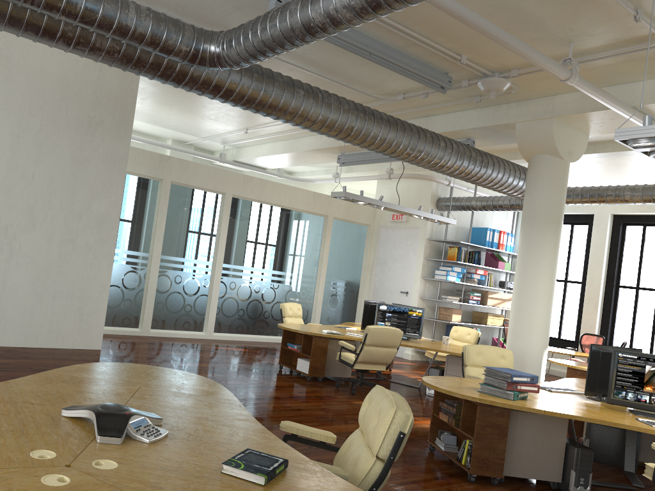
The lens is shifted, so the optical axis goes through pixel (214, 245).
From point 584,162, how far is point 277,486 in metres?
11.3

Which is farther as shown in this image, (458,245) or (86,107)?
(458,245)

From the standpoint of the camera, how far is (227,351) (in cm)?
1030

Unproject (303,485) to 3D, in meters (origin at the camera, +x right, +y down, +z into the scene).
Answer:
(0.36, 0.96, 2.27)

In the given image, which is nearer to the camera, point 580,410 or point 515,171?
point 580,410

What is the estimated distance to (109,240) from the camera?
8757mm

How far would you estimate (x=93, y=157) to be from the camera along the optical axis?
28.1 ft

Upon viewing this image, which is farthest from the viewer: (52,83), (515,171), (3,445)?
(515,171)

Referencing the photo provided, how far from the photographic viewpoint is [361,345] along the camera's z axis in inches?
311

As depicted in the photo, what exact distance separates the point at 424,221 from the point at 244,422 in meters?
11.0

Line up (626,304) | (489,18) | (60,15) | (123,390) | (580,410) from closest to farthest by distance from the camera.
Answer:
(123,390)
(60,15)
(580,410)
(489,18)
(626,304)

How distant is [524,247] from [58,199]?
6.71 metres

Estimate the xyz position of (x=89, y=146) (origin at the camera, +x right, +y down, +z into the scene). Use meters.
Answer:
(-1.87, -1.49, 8.51)

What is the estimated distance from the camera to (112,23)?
4741mm

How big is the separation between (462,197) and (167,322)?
23.2ft

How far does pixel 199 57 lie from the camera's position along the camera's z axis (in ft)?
17.0

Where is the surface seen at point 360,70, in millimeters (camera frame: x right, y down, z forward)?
(1992, -2383, 7727)

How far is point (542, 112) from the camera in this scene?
776 centimetres

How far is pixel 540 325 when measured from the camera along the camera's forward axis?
308 inches

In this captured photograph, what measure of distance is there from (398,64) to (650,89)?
297 cm

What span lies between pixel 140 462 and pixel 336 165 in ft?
42.5

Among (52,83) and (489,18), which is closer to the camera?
(489,18)

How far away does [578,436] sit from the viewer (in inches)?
272
